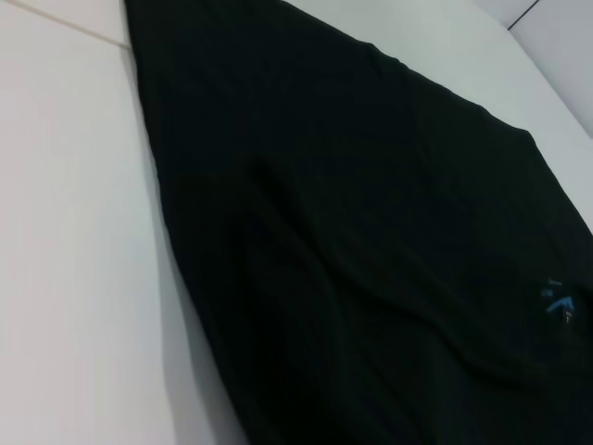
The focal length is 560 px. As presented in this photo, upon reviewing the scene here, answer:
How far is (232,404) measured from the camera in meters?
0.203

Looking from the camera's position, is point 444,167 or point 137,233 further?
point 444,167

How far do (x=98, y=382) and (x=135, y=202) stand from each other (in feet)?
0.266

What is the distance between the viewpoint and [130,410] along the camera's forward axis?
0.586 feet

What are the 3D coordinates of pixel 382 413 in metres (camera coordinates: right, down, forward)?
(0.039, 0.079, 0.240)

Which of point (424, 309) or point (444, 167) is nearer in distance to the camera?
point (424, 309)

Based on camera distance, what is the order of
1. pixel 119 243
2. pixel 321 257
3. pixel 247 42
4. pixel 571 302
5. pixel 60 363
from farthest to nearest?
pixel 571 302
pixel 247 42
pixel 321 257
pixel 119 243
pixel 60 363

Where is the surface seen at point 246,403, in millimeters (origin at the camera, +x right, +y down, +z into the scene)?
(-16, 64, 206)

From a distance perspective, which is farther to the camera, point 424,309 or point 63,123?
point 424,309

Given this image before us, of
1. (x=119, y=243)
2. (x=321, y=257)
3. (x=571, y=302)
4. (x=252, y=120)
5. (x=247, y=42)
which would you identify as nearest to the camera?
(x=119, y=243)

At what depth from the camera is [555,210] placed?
0.572 metres

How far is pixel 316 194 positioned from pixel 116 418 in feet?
0.575

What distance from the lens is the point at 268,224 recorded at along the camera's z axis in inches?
10.65

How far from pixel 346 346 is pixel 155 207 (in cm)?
10.3

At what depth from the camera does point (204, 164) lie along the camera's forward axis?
27.0cm

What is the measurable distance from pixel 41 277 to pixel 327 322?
120 mm

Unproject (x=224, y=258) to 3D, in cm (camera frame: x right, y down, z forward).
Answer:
(-2.8, 1.3, 23.8)

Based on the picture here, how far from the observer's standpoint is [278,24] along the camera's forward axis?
17.02 inches

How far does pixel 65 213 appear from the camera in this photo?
21.0cm

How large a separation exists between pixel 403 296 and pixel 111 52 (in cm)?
19.6

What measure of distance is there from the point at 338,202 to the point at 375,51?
0.820 feet

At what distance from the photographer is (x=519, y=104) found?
2.536 feet

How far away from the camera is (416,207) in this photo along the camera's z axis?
1.280ft
